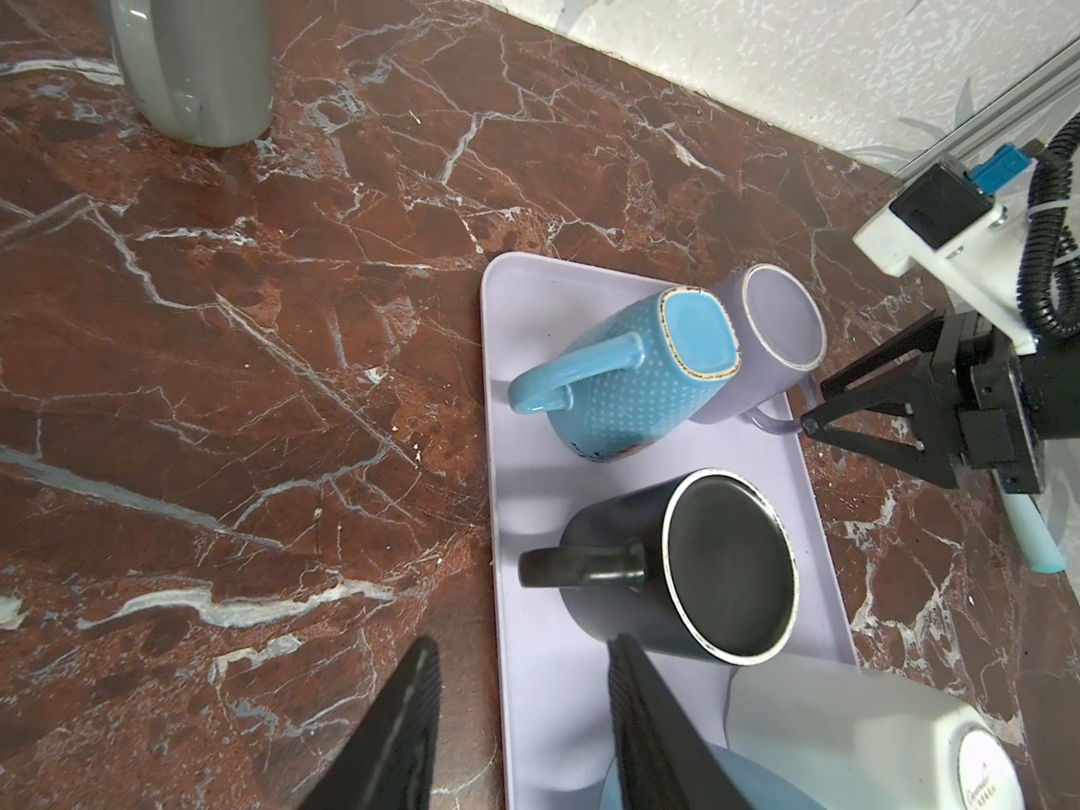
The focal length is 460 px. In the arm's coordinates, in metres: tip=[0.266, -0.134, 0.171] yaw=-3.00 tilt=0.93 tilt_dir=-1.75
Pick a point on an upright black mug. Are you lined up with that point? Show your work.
Upright black mug: pixel (720, 561)
Where the gripper would land if it went straight down: (395, 634)
Gap right in the picture ~ 0.126 m
Gap up in the picture ~ 0.028 m
Picture right, in the arm's axes = (cos(yaw), sin(yaw)) = (cos(-3.00), sin(-3.00)) = (-0.990, -0.141)
Picture up, in the arm's axes = (-sin(yaw), cos(yaw)) = (0.141, -0.990)
Move = gap right * picture right + gap up * picture up = 0.126 * (-0.990, -0.141) + 0.028 * (0.141, -0.990) = (-0.121, -0.045) m
Target = tip + move = (0.266, -0.134) + (-0.121, -0.045) = (0.145, -0.179) m
Length of the move = sqrt((-0.121)**2 + (-0.045)**2) = 0.129 m
Lined up (within 0.02 m)? 0.129 >= 0.02, so no
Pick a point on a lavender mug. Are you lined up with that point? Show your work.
Lavender mug: pixel (784, 316)
Where the gripper would land if it went straight down: (395, 634)
Gap right in the picture ~ 0.219 m
Gap up in the picture ~ 0.176 m
Picture right, in the arm's axes = (cos(yaw), sin(yaw)) = (cos(-3.00), sin(-3.00)) = (-0.990, -0.141)
Picture up, in the arm's axes = (-sin(yaw), cos(yaw)) = (0.141, -0.990)
Move = gap right * picture right + gap up * picture up = 0.219 * (-0.990, -0.141) + 0.176 * (0.141, -0.990) = (-0.192, -0.205) m
Target = tip + move = (0.266, -0.134) + (-0.192, -0.205) = (0.074, -0.339) m
Length of the move = sqrt((-0.192)**2 + (-0.205)**2) = 0.281 m
Lined up (within 0.02 m)? 0.281 >= 0.02, so no
